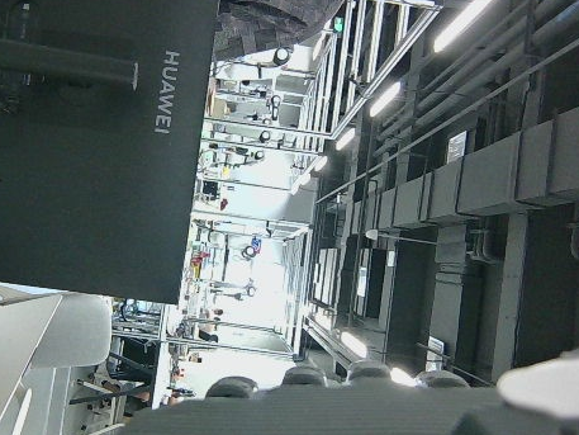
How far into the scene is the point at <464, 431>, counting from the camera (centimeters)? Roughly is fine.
8
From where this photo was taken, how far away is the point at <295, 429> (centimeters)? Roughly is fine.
10
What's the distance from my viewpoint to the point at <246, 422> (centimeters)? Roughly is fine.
10
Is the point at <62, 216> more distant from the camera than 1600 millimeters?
No
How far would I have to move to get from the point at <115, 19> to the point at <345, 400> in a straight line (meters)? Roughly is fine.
0.71
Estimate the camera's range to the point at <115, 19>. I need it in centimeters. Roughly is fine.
72
